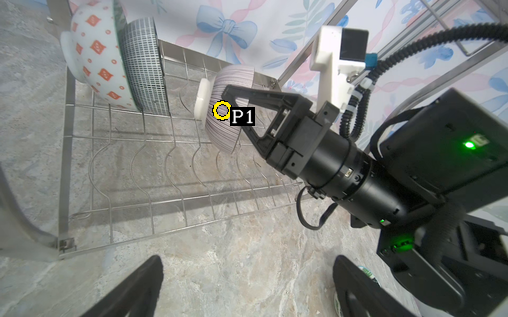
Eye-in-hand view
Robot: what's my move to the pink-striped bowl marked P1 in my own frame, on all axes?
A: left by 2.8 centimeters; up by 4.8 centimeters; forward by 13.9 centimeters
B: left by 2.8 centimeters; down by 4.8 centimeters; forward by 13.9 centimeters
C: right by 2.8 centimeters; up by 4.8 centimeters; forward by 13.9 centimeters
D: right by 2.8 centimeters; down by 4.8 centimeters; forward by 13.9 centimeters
A
